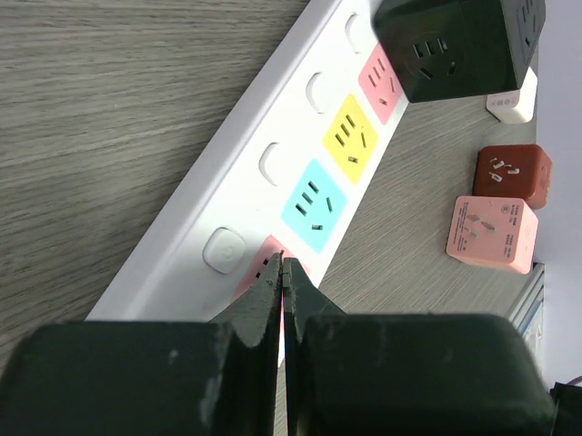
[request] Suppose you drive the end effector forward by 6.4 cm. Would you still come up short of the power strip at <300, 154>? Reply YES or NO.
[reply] NO.
